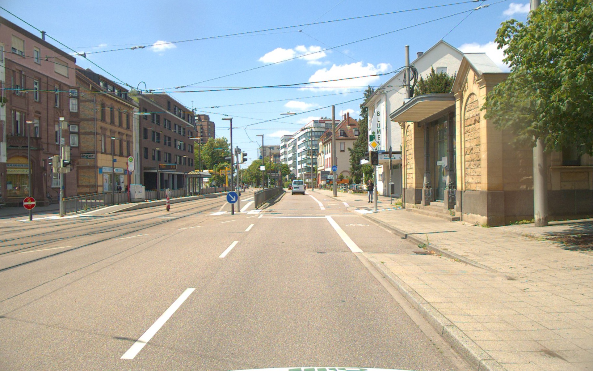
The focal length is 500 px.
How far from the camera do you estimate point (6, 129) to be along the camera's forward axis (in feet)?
121

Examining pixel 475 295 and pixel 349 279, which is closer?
pixel 475 295

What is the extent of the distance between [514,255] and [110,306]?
7.63 m

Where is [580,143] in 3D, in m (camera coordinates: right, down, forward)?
(5.45, -0.72, 9.74)

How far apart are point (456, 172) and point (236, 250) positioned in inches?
386

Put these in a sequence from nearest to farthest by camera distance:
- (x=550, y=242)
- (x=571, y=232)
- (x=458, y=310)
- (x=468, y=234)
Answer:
(x=458, y=310)
(x=550, y=242)
(x=571, y=232)
(x=468, y=234)

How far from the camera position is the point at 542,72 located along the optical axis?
10.8m

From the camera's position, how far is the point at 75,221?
24993 millimetres

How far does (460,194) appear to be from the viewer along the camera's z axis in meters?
17.7

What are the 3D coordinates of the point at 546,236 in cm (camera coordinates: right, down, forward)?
(609, 129, 1240)

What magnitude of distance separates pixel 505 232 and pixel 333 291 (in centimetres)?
873

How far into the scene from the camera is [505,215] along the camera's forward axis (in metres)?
15.2

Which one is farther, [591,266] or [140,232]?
[140,232]

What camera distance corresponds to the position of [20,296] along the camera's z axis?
23.6 ft

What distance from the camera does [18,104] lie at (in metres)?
41.8

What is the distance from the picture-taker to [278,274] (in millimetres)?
8532

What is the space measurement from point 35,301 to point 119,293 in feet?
3.51

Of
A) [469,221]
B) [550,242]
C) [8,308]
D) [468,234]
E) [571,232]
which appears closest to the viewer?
[8,308]

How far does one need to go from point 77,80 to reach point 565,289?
6117cm

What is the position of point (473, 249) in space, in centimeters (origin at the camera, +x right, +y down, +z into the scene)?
(394, 144, 1137)

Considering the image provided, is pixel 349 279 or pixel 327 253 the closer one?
pixel 349 279

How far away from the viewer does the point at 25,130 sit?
4320 centimetres

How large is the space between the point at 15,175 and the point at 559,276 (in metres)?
43.0
